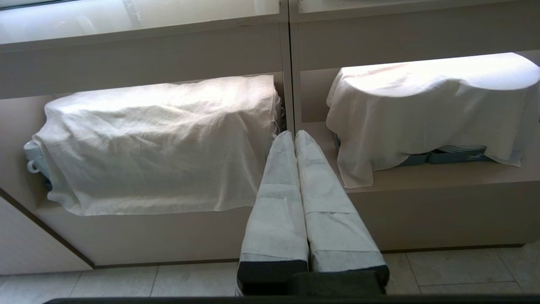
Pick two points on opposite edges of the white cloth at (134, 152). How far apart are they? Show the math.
Actual size ≈ 69.1 cm
Opposite edges: (46, 162), (268, 139)
Size in pixels = √((268 - 46)² + (162 - 139)²) = 223 px
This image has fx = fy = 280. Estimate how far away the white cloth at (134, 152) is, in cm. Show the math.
Depth = focal length × actual size / size in pixels = 280 × 69.1 / 223 = 86.8 cm
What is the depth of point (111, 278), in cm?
113.0
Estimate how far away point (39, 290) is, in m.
1.131
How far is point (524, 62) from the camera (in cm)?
74.5
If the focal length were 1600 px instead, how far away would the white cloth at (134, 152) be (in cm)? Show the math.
Depth = focal length × actual size / size in pixels = 1600 × 69.1 / 223 = 495.8 cm
